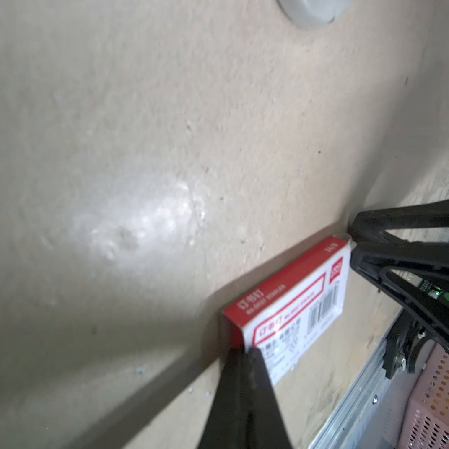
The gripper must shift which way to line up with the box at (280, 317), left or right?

right

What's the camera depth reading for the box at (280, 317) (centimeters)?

10.1

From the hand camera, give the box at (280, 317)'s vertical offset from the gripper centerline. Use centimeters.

up: 0.8

